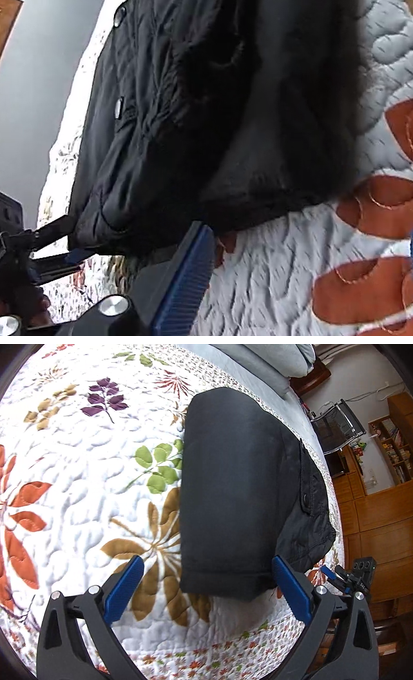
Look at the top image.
Operator: Are the camera and the pants at pixel column 234, row 71 separated by more than 7 centimeters?
Robot: yes
Operator: Are the camera and the point at column 133, row 52 separated by more than 50 centimeters?
Robot: no
Operator: Are the camera and the point at column 177, row 307 separated by more than 5.3 centimeters?
Robot: yes
Operator: Are the camera and the point at column 201, row 258 separated by more than 20 centimeters?
Robot: no
Operator: Are the camera and the point at column 59, row 156 separated by more than 200 centimeters?
Robot: no
Operator: Are the camera and the point at column 264, row 108 separated by more than 30 centimeters?
Robot: no
Operator: I want to know how far the point at column 401, row 285 is from the camera. Tell me briefly.
Robot: Roughly 13.1 centimeters from the viewpoint.
Operator: Estimate the camera's range to the point at column 314, row 145. Answer in a sentence.
Robot: I'd estimate 15.6 centimeters.
